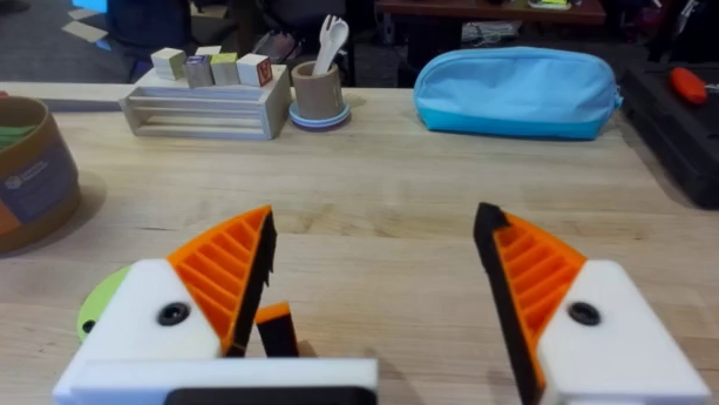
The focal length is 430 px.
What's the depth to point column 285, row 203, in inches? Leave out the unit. 17.4
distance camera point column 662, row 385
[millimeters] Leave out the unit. 95
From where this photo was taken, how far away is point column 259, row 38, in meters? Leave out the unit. 2.873
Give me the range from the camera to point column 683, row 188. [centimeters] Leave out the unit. 43.4
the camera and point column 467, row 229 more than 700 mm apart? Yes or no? No.
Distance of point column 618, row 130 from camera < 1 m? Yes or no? Yes.
